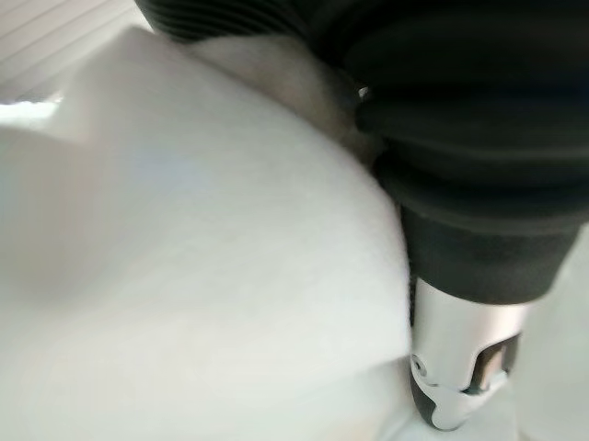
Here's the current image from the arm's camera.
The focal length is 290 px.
I need to know which of point <536, 104> and point <282, 79> is farther from the camera.
A: point <536, 104>
B: point <282, 79>
B
Give the depth of point <162, 317> relative to the camera.
A: 7.3 centimetres
B: 2.2 centimetres
C: 4.0 centimetres
A
How far is point <349, 129> from me, looking through this camera?
A: 14.8 centimetres
B: 7.4 centimetres
B
If you measured straight from point <349, 129> to point <309, 201> with a ruler, what would you get?
2.2 centimetres
